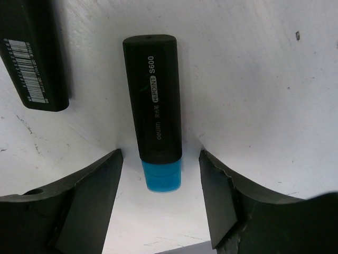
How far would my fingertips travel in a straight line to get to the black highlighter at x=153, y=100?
About 0.056 m.
